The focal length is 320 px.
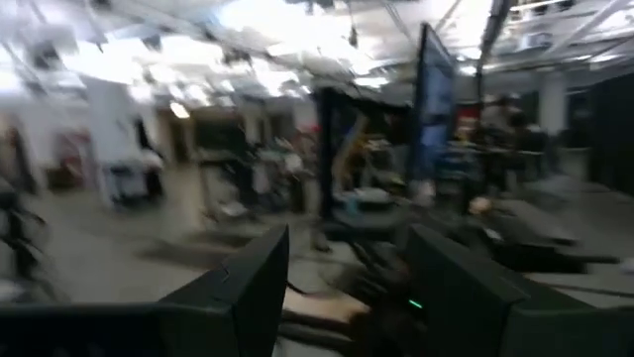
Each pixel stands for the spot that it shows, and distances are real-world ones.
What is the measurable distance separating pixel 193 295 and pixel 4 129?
11.590 feet

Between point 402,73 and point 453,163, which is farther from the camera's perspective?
point 402,73

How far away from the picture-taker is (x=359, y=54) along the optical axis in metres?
5.189

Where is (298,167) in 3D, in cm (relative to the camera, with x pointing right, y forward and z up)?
(-33.2, 503.5, 22.4)

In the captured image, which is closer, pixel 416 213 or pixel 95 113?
pixel 416 213

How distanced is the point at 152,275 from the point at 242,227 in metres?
1.347

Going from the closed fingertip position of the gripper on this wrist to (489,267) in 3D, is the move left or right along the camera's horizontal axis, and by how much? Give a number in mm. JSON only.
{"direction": "right", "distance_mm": 29}

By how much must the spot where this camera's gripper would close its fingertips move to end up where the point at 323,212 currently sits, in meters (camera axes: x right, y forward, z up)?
(0.001, 0.882, -0.077)

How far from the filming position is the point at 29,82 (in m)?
4.369

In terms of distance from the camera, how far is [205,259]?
3.226 meters

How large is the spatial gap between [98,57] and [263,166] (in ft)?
9.207

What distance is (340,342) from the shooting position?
616 millimetres

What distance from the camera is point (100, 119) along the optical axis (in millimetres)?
4742

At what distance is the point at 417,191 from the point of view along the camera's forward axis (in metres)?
0.976

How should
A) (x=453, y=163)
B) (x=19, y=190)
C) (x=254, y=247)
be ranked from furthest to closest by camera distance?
1. (x=19, y=190)
2. (x=453, y=163)
3. (x=254, y=247)

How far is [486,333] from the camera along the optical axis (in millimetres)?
63

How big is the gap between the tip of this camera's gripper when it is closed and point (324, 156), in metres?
0.851

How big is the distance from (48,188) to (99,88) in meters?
1.688

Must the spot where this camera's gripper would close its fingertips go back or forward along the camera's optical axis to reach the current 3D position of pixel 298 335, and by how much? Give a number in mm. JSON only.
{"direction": "forward", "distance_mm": 534}

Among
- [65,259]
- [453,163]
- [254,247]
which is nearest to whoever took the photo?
[254,247]

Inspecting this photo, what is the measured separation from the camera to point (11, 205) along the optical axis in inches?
106.01

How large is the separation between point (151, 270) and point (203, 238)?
0.822 m

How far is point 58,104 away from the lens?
14.868 ft

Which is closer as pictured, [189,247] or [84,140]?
[189,247]

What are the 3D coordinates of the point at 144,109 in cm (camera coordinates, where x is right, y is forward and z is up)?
(-273.5, 496.2, 111.7)

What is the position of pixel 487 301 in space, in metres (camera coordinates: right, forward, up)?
(0.033, 0.062, -0.024)

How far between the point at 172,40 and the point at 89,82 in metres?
1.338
